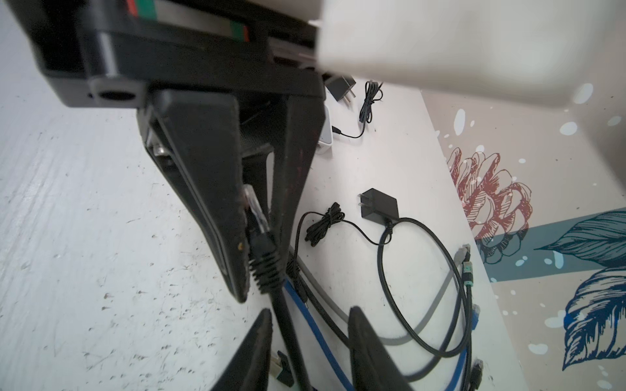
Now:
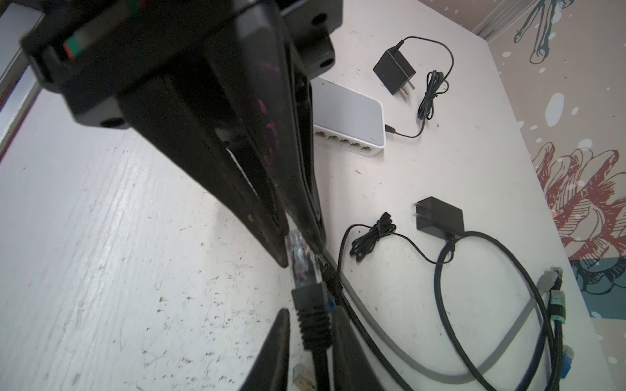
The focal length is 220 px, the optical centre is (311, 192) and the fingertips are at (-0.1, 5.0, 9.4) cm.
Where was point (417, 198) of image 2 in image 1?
[361, 190]
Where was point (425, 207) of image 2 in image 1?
[368, 197]
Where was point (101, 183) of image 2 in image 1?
[23, 171]
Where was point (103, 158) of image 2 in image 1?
[24, 144]
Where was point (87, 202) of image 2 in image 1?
[3, 192]
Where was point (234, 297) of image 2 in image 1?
[191, 287]
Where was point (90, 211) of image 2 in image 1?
[8, 203]
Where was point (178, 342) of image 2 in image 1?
[128, 339]
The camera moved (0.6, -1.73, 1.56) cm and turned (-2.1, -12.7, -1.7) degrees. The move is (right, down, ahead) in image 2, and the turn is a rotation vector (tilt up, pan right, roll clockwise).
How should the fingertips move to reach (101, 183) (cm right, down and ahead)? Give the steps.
In image 1: (23, 171)
Lens distortion: small
Without the rotation = (23, 171) rotated by (2.1, 12.7, 1.7) degrees = (127, 162)
Parallax in x = 127 - 101 = 26 px
Pixels from centre = 127 - 311 = -184 px
Depth = (focal length * move right - pixels from centre * move ahead) / parallax = (220 * 0.6 - (-184) * 1.56) / 26 = (132 - (-287.04)) / 26 = 419.04 / 26 = 16.1 cm
Right of the camera = (x - centre x) * depth / focal length = (101 - 311) * 16.1 / 220 = -15.4 cm
Down from the camera = (y - centre y) * depth / focal length = (183 - 192) * 16.1 / 220 = -0.7 cm
Offset = (right, down, depth) - fingertips = (-15.4, -0.7, 16.1) - (-0.1, 5.0, 9.4) = (-15.3, -5.7, 6.7) cm
Between the fingers? no
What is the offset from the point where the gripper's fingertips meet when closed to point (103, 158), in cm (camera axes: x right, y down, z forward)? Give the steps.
In image 1: (24, 144)
Lens distortion: small
Without the rotation = (24, 144) rotated by (2.1, 12.7, 1.7) degrees = (127, 140)
Parallax in x = 127 - 103 = 24 px
Pixels from centre = 127 - 311 = -184 px
Depth = (focal length * move right - pixels from centre * move ahead) / parallax = (220 * 0.6 - (-184) * 1.56) / 24 = (132 - (-287.04)) / 24 = 419.04 / 24 = 17.5 cm
Right of the camera ~ -16.7 cm
Down from the camera ~ -2.5 cm
Offset = (right, down, depth) - fingertips = (-16.7, -2.5, 17.5) - (-0.1, 5.0, 9.4) = (-16.6, -7.5, 8.1) cm
Between the fingers? no
